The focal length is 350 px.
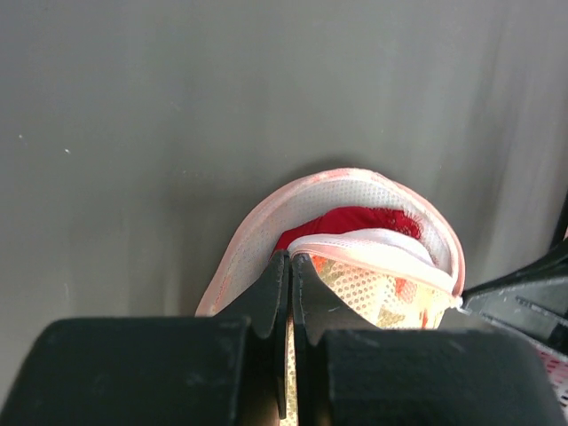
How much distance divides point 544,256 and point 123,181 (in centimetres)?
29.3

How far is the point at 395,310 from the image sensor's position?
0.178 metres

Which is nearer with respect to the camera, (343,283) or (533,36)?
(343,283)

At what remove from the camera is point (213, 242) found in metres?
0.178

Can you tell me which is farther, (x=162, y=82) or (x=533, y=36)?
(x=533, y=36)

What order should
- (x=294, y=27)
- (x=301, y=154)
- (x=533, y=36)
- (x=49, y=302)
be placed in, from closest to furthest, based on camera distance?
(x=49, y=302)
(x=294, y=27)
(x=301, y=154)
(x=533, y=36)

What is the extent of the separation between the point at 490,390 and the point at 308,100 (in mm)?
178

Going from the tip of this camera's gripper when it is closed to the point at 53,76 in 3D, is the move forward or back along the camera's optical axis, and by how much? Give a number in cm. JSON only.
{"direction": "back", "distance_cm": 2.6}

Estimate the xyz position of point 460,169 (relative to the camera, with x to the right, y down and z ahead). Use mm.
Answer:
(148, -38, 297)

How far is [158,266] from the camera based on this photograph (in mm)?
164

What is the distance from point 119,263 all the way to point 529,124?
39.8 centimetres

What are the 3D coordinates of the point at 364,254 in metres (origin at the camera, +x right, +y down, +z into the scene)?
(0.035, 0.019, 0.159)

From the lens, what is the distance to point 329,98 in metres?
0.198

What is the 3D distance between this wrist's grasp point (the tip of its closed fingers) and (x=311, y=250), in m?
0.010

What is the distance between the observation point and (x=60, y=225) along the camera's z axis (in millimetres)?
137

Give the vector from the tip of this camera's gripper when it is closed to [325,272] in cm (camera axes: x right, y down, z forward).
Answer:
(1.6, 0.8, 1.4)

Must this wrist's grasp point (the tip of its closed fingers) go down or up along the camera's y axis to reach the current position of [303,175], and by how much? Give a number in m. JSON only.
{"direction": "up", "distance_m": 0.041}

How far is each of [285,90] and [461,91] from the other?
17.0 centimetres

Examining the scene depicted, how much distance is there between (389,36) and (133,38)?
0.151 meters

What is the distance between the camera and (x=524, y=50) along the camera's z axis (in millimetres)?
310

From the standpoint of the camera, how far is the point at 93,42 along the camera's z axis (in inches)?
5.03

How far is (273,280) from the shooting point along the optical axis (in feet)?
0.349

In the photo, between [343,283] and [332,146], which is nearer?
[343,283]

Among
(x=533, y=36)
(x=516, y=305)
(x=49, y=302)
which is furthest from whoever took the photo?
(x=533, y=36)

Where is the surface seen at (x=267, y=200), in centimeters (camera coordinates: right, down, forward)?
(-1.1, -0.7, 18.6)

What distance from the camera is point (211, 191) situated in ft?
0.559

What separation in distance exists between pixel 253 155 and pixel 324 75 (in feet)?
0.202
